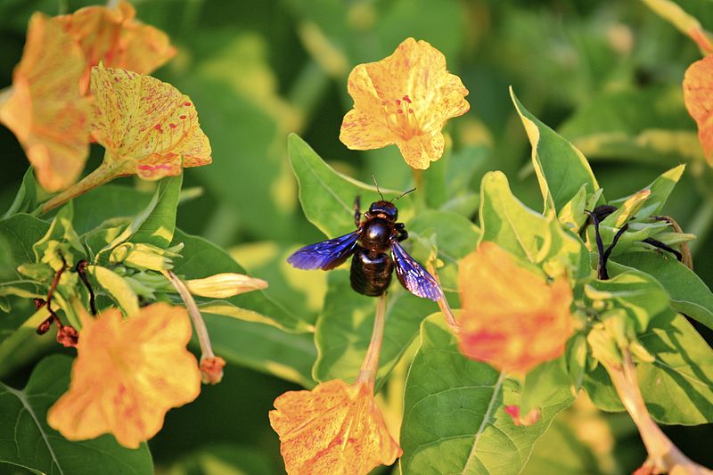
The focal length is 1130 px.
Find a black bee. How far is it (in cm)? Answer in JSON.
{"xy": [372, 253], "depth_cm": 27.9}
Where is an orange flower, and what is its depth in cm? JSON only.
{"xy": [127, 376], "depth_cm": 24.8}
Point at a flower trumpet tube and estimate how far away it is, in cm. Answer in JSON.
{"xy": [201, 333], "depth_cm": 25.8}
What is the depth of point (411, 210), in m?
0.304
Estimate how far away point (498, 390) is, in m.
0.272
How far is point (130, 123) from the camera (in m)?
0.273
